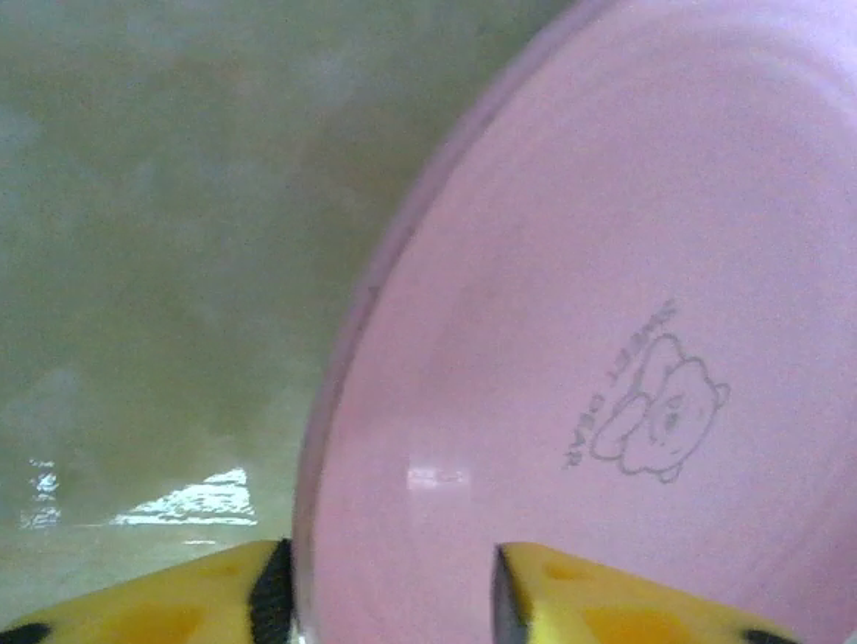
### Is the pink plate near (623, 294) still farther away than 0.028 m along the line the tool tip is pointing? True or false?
True

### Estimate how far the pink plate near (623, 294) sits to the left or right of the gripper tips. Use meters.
0.048 m to the right

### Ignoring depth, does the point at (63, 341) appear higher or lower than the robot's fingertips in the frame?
Higher

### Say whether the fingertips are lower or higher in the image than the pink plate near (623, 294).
Lower

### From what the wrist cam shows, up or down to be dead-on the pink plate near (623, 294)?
Up

